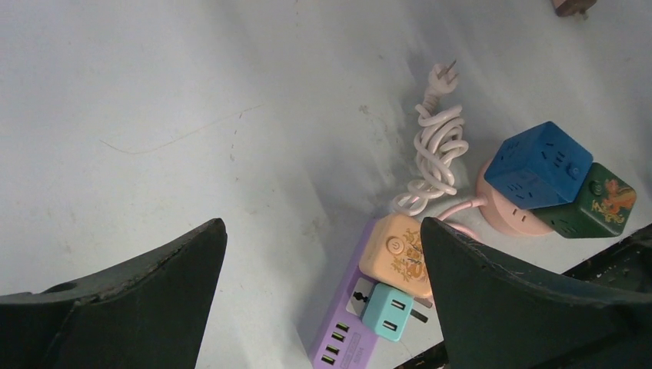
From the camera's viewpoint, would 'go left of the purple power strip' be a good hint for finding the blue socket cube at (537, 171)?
No.
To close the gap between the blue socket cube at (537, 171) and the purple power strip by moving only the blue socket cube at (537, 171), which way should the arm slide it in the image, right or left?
Left.
